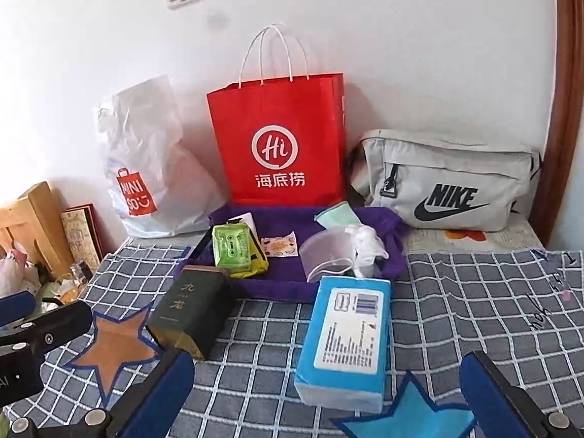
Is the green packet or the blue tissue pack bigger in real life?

The blue tissue pack

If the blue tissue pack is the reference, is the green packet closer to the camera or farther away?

Farther

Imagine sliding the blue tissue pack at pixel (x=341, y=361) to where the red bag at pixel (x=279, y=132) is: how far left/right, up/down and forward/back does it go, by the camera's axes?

Left by 3.8 inches / up by 12.8 inches / forward by 7.9 inches

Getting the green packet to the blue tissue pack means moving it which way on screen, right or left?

Right

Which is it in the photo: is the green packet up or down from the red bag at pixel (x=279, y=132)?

Down

